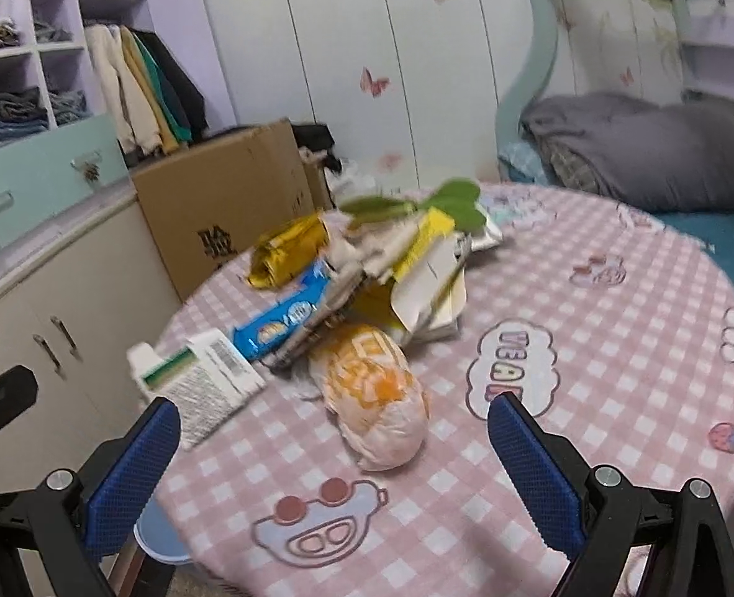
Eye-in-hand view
the surface at column 262, row 15 depth	48 inches.
the surface at column 94, row 29 depth	31 inches.
the surface at column 481, row 49 depth	51 inches.
the surface at column 221, row 218 depth	39 inches.
the surface at column 574, row 6 depth	44 inches.
the surface at column 333, row 483 depth	7 inches.
the surface at column 153, row 102 depth (from camera)	40 inches.
